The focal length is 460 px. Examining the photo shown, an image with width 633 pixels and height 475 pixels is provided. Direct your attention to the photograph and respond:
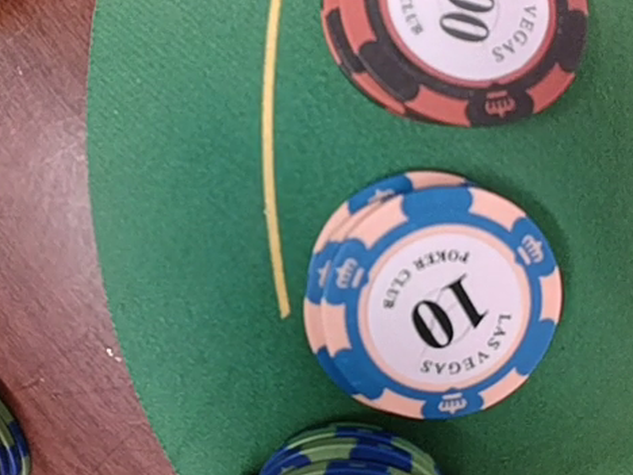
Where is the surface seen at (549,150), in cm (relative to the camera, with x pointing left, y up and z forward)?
(-4.1, 1.6, 7.3)

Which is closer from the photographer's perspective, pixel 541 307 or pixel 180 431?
pixel 541 307

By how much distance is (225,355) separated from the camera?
85mm

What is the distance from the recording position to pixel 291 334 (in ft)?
0.27

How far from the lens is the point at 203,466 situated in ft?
0.30

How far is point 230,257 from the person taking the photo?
0.267ft

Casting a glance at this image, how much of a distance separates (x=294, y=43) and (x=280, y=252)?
36 mm

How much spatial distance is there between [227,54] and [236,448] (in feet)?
0.25

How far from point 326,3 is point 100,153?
49 mm

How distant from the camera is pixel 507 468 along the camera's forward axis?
8.5cm

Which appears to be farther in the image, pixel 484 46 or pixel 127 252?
pixel 127 252

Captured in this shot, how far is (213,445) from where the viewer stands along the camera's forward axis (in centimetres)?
8.9

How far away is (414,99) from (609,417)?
8.0 centimetres

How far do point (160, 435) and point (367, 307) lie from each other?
0.187 feet

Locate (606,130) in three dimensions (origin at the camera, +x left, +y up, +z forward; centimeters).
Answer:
(-5.3, 2.0, 7.1)

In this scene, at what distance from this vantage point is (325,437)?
7.9cm

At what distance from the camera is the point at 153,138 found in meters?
0.08

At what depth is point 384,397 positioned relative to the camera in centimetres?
7.3

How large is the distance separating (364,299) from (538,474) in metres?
0.06

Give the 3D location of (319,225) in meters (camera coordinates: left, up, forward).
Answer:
(-0.001, 0.002, 0.079)
